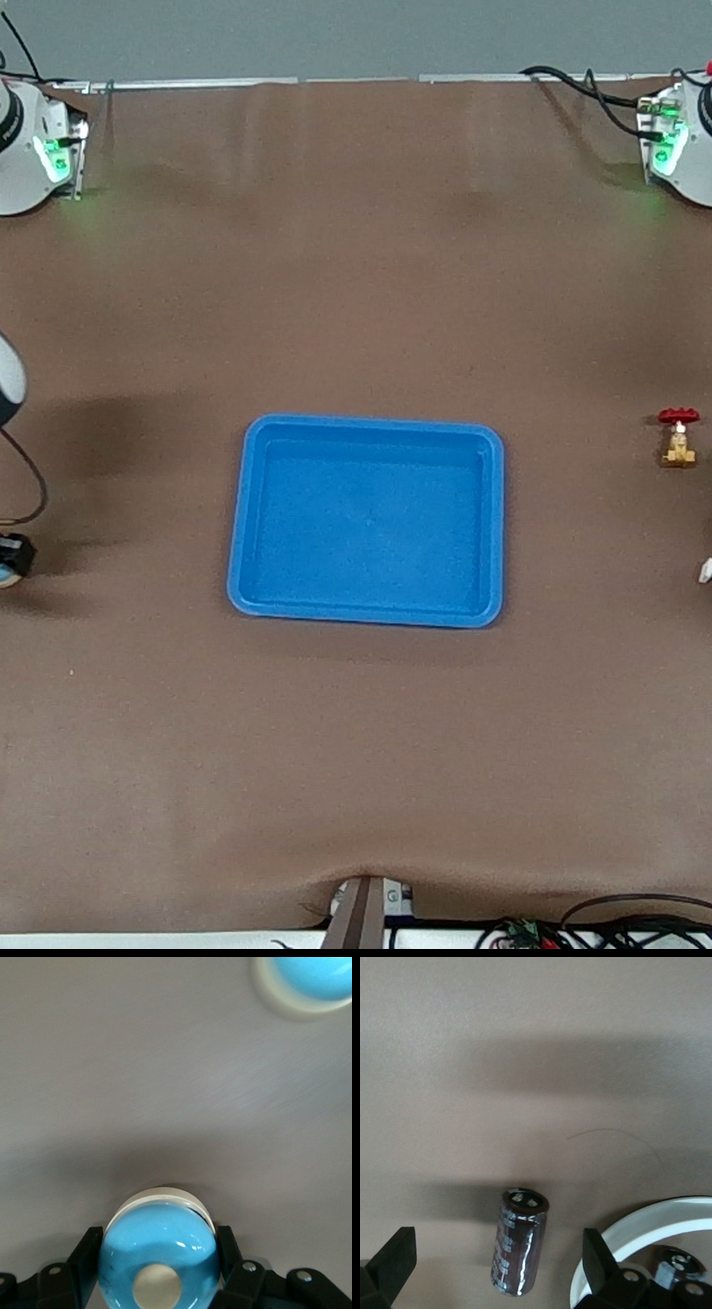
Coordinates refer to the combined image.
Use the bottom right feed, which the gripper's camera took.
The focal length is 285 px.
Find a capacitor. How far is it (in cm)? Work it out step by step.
Position in the image: (518, 1241)
Opposite edges: (509, 1294), (527, 1189)
Size in pixels = √((527 − 509)² + (1294 − 1189)²) = 107 px
Physical size ≈ 6.7 cm
Distance from the camera = focal length × physical size / size in pixels = 285 × 6.7 / 107 = 17.8 cm
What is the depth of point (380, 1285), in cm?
11.4
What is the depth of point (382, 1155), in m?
0.18
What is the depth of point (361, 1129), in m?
0.18
